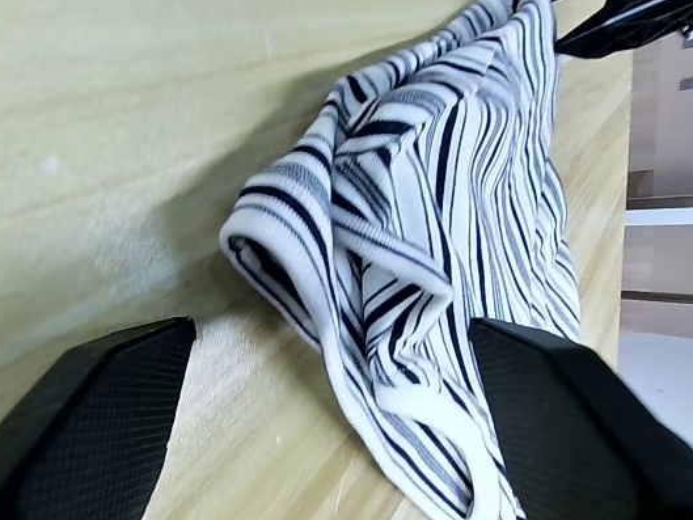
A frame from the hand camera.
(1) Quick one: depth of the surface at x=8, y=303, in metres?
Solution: 0.071 m.
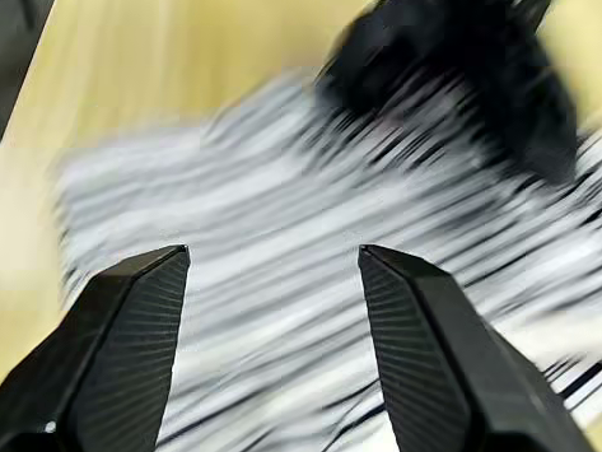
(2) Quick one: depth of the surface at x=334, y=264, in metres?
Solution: 0.189 m.
